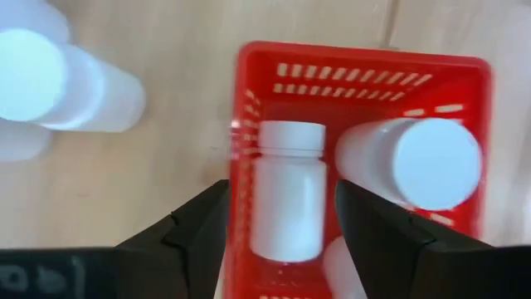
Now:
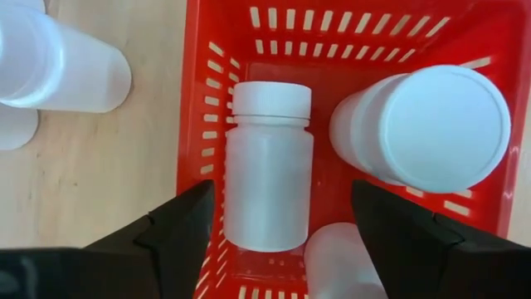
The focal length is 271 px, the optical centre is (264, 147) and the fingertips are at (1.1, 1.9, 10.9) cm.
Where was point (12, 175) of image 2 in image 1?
[18, 184]
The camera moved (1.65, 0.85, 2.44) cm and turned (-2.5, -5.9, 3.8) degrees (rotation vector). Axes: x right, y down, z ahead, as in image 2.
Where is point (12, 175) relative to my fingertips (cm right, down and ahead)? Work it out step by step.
Match in image 1: (18, 184)
Lens distortion: small
With the camera's turn undone = (18, 184) rotated by (2.5, 5.9, -3.8) degrees = (68, 183)
Parallax in x = 68 - 12 = 56 px
Pixels from centre = 68 - 264 = -196 px
Depth = (focal length * move right - pixels from centre * move ahead) / parallax = (271 * 1.65 - (-196) * 2.44) / 56 = (447.15 - (-478.24)) / 56 = 925.39 / 56 = 16.5 cm
Right of the camera: about -15.5 cm
Down from the camera: about 1.8 cm
From the fingertips = (right, down, depth) - fingertips = (-15.5, 1.8, 16.5) - (1.1, 1.9, 10.9) = (-16.6, -0.1, 5.6) cm
Between the fingers? no
